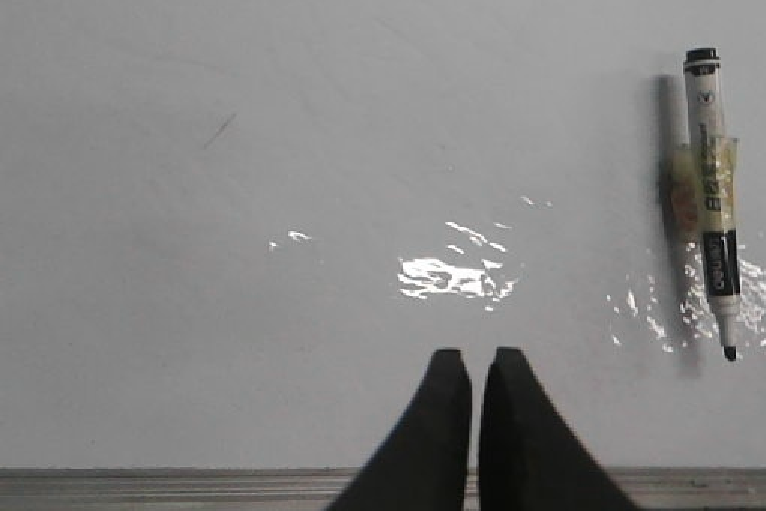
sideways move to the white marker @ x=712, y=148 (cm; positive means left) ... -10.0
